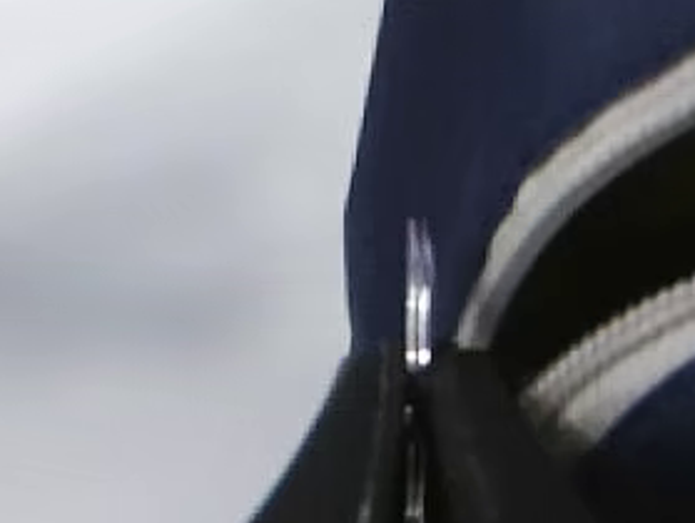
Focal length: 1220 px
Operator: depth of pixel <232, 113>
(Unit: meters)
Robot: 0.421 m
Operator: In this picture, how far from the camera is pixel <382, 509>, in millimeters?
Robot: 89 mm
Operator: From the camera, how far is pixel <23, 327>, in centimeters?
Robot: 36.1 cm
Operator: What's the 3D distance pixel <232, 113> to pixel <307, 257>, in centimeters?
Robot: 7.2 cm
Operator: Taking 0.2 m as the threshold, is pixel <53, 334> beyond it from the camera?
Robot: Yes
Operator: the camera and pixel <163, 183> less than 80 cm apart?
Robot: Yes
